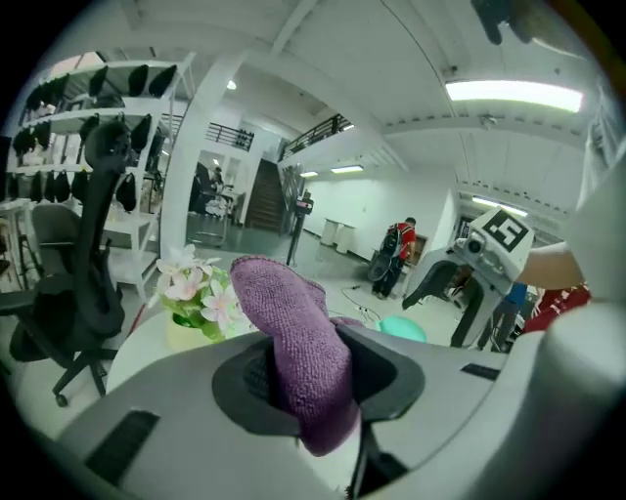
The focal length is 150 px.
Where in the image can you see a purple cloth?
(295,337)

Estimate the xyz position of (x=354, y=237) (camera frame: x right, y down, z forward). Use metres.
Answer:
(1.054, -0.381, 3.973)

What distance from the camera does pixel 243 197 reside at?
3.07 meters

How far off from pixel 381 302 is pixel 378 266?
0.61 meters

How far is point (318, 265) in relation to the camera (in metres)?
2.50

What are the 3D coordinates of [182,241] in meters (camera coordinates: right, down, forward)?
(-1.488, -0.111, 1.317)

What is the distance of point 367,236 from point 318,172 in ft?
11.59

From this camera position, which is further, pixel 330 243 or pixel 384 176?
pixel 330 243

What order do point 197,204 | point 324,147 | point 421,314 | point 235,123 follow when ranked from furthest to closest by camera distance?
point 235,123, point 324,147, point 421,314, point 197,204

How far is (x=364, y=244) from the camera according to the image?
370.9cm

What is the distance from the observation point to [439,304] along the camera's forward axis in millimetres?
2856

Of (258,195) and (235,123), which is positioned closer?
(258,195)

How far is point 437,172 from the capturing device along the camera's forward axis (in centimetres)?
232.5

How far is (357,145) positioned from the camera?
273.4 cm

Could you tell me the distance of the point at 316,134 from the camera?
13.930ft

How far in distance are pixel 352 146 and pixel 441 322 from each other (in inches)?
156.17

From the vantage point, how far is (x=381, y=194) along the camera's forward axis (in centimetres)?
338.3

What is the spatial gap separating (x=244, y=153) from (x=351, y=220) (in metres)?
5.70
